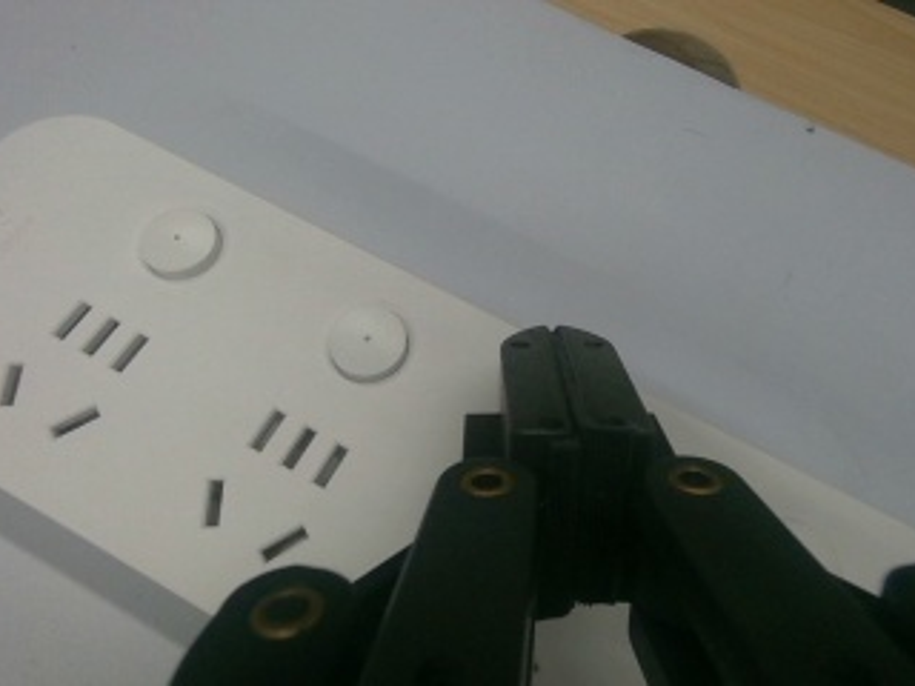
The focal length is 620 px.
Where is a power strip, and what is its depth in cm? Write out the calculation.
Pixel: (161, 358)
Edges: (83, 536), (255, 197)
Span in the image = √((255 − 83)² + (536 − 197)²) = 380 px
Real span ≈ 6.7 cm
Distance from the camera = focal length × real span / span in the image = 620 × 6.7 / 380 = 10.9 cm
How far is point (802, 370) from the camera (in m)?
0.156
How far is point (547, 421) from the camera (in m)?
0.077
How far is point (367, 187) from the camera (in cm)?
16.5
